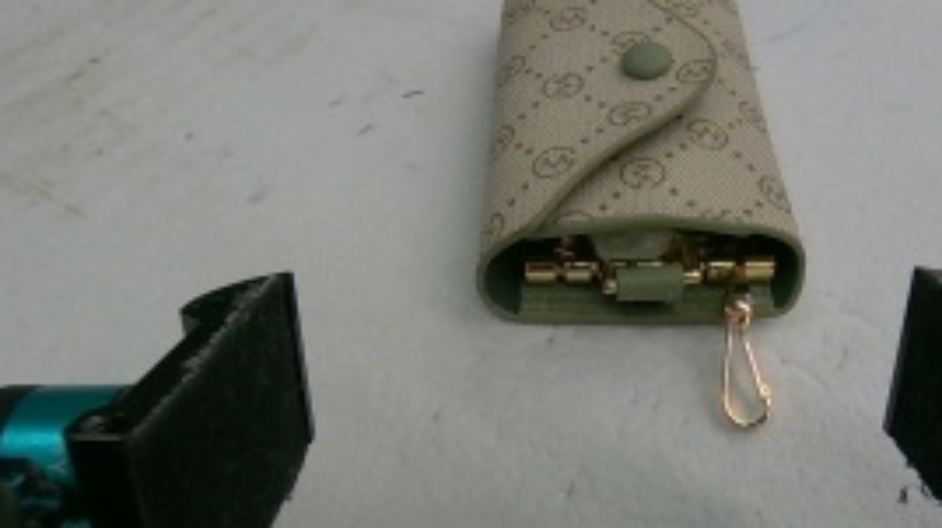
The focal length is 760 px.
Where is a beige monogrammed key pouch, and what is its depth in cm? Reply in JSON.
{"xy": [639, 225], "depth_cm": 13.6}
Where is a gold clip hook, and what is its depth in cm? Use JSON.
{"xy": [737, 305], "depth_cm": 14.8}
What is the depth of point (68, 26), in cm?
22.0
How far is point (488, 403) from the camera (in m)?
0.142
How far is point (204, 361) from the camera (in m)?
0.077
